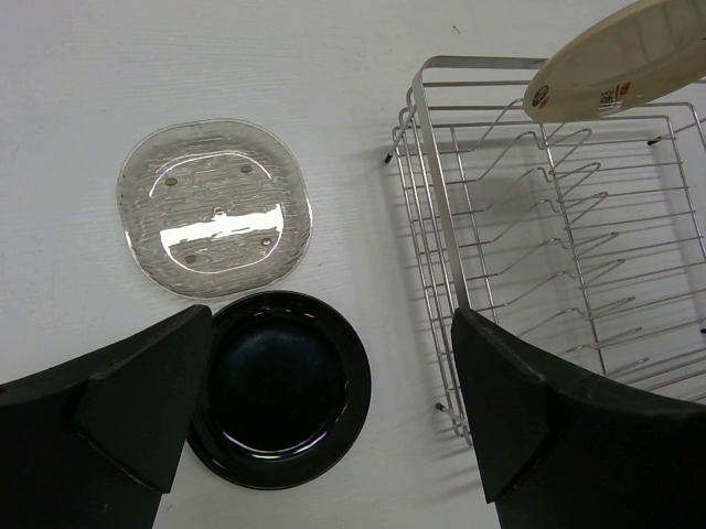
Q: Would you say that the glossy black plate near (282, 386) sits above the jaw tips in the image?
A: no
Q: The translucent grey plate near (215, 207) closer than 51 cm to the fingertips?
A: yes
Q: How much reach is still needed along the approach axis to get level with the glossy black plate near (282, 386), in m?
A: around 0.063 m
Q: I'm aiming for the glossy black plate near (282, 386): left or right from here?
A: left
